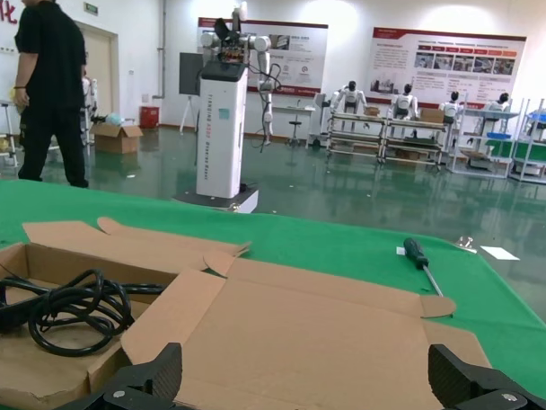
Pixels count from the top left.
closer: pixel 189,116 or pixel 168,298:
Pixel 168,298.
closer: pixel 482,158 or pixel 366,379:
Pixel 366,379.
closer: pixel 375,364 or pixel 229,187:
Pixel 375,364.
